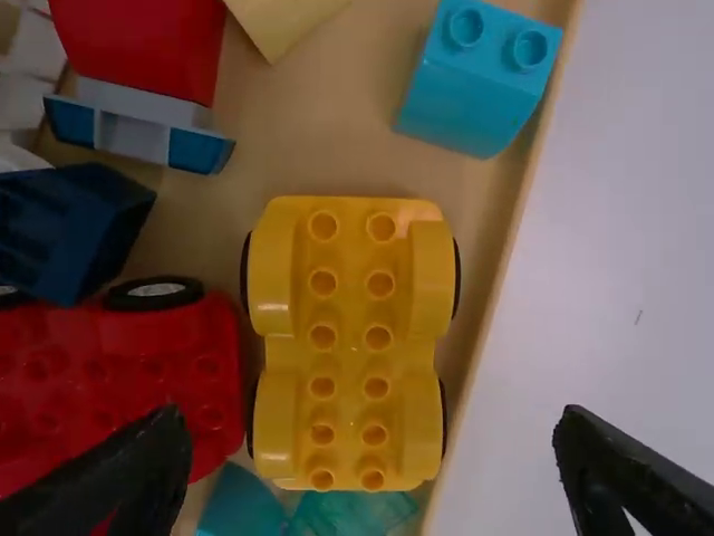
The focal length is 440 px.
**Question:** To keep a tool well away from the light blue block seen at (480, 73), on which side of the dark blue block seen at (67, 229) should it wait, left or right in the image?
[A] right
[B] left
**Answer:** B

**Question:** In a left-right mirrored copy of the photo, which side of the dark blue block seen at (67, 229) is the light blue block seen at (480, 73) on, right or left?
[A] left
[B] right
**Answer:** A

